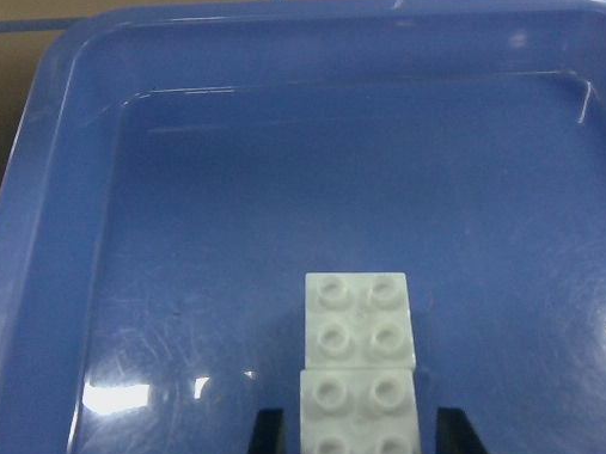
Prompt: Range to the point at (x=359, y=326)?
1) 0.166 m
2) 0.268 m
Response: 1

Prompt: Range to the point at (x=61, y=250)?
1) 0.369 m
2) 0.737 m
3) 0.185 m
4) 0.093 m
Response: 3

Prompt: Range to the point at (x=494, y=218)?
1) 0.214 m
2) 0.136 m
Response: 1

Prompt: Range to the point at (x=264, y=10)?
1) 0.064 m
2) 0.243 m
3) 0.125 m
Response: 2

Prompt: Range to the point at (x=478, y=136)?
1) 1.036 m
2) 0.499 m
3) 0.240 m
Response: 3

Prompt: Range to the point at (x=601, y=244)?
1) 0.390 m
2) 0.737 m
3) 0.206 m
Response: 3

